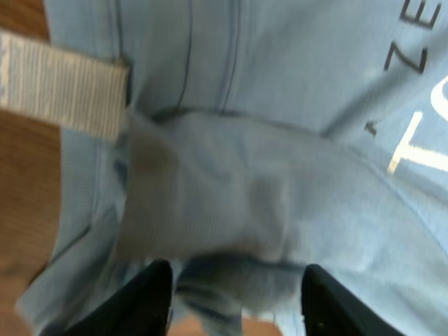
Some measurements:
Please give the horizontal and the vertical move that line up the jaws with the grey woven label seen at (57, 84). Reply in plain English.
Answer:
You point straight at the grey woven label seen at (57, 84) after moving 6cm left and 5cm up.
find the forward offset of the grey woven label seen at (57, 84) from the fingertips along the gripper's pointing direction
Reply in plain English.
Answer:
Ignoring sideways offset, the grey woven label seen at (57, 84) is ahead of the fingertips along the approach axis by 4cm.
